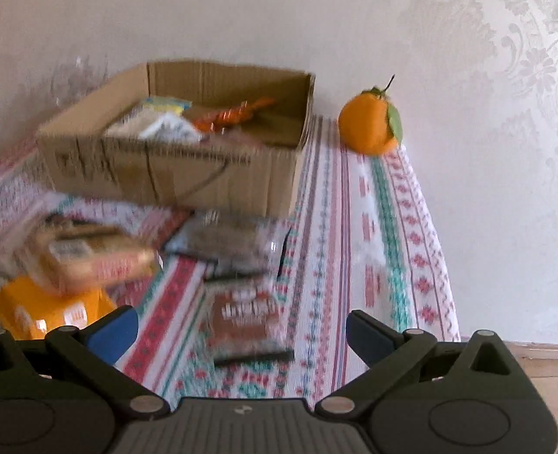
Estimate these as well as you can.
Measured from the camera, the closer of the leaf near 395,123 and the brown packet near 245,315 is the brown packet.
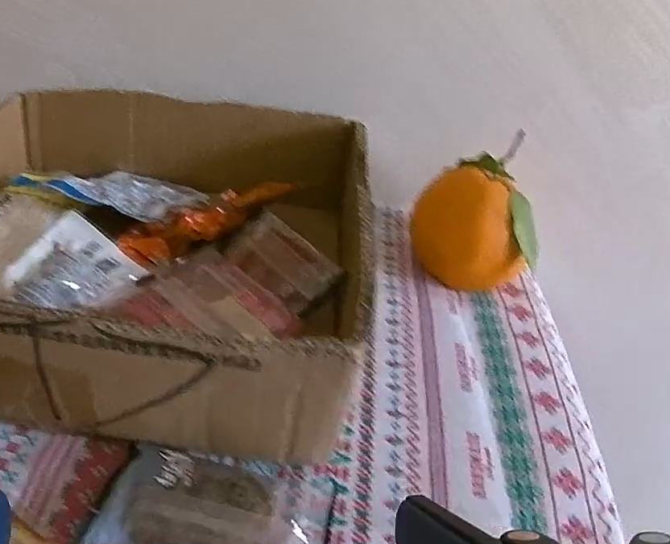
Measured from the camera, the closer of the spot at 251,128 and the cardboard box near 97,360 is the cardboard box near 97,360.
